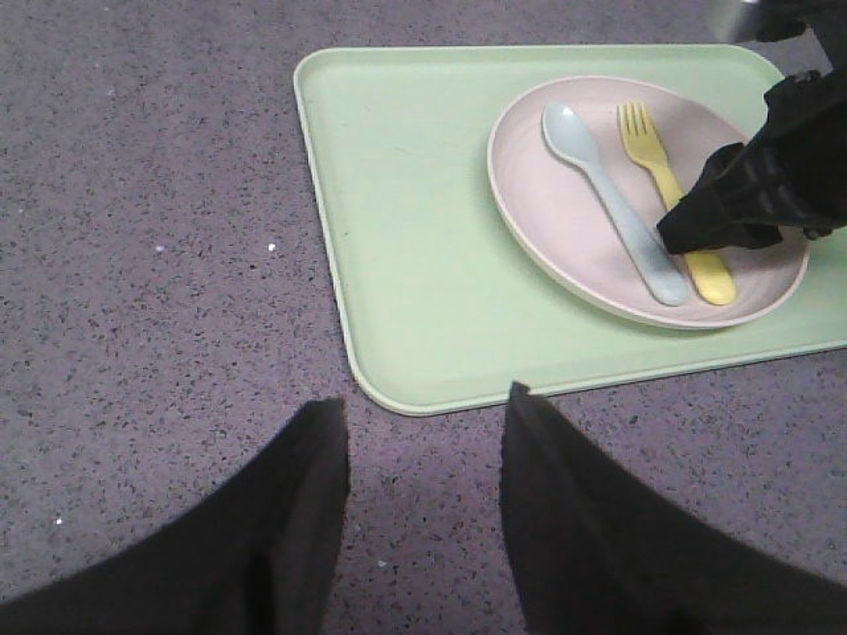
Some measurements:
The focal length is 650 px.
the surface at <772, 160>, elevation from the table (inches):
4.1
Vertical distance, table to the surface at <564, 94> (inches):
0.9
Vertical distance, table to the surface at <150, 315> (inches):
0.0
